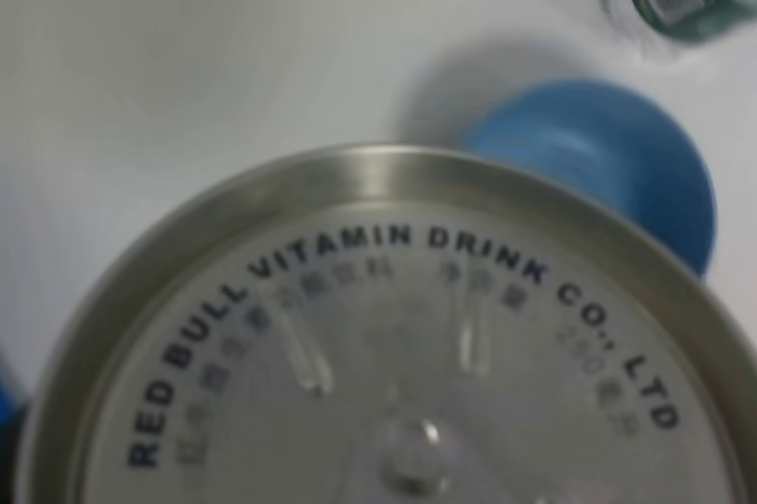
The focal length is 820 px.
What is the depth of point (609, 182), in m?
0.380
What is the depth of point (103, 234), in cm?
35.2
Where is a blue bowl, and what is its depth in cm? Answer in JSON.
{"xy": [593, 137], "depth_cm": 38.2}
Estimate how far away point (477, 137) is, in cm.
37.4
